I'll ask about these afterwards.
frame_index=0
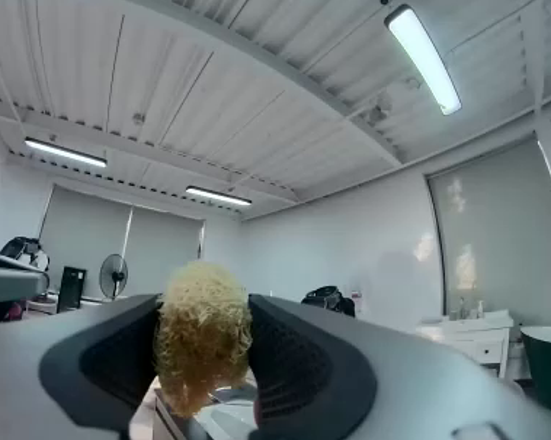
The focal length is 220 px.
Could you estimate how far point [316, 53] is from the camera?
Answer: 1.39 m
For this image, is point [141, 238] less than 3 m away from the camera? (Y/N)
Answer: N
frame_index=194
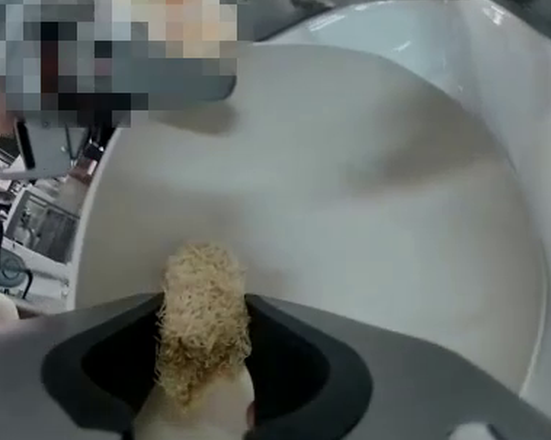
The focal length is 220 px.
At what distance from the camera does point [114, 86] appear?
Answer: 0.08 m
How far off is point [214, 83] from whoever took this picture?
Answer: 0.11 m
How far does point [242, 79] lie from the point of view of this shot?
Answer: 0.16 m
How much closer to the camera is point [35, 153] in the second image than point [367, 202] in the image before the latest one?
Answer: 3.17 m
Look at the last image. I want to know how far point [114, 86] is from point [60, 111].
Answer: 0.04 m
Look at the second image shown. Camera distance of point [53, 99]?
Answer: 0.07 m
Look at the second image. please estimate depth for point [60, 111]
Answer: 0.08 m
